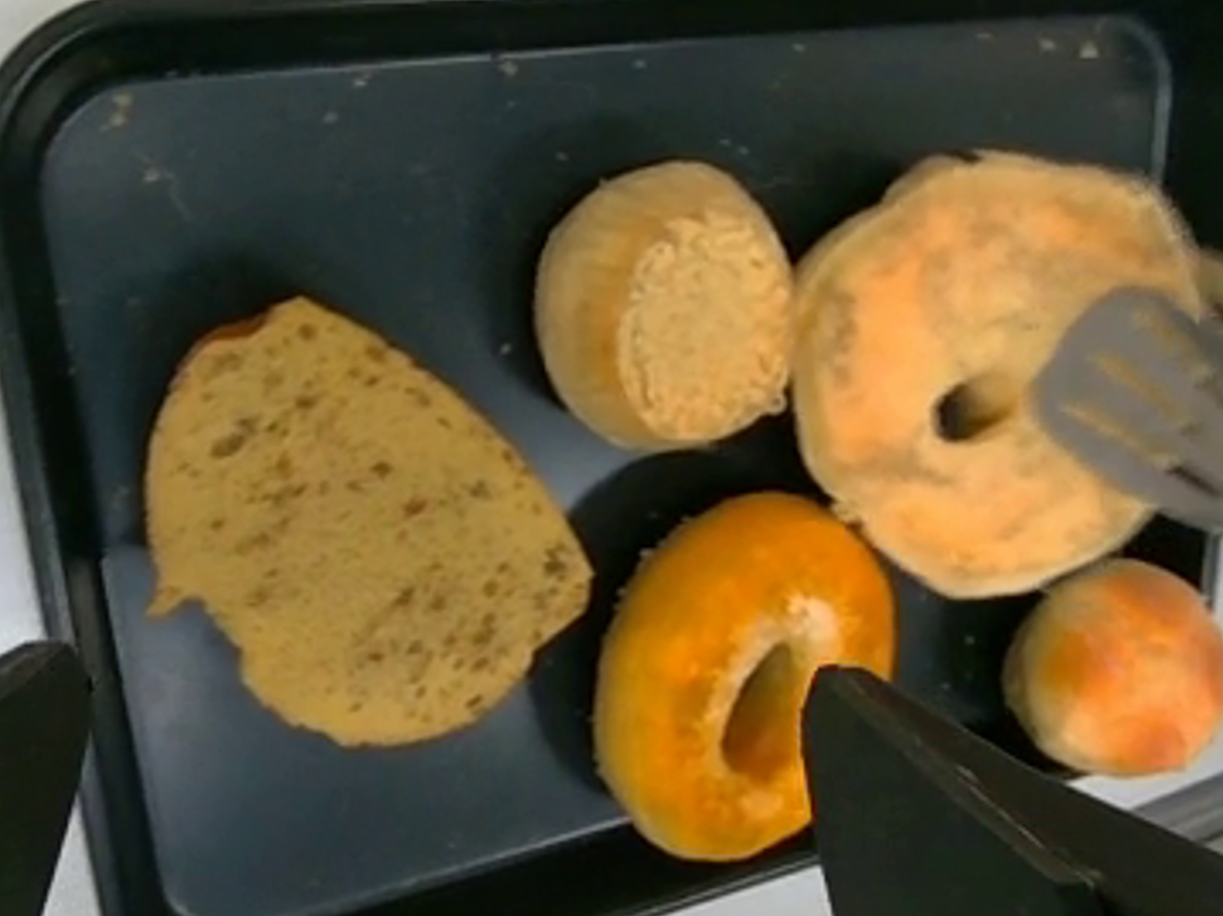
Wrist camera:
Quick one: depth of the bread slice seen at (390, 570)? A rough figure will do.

approximately 302 millimetres

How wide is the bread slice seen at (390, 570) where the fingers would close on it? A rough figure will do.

approximately 74 millimetres

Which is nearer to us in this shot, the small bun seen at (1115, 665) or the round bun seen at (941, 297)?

the round bun

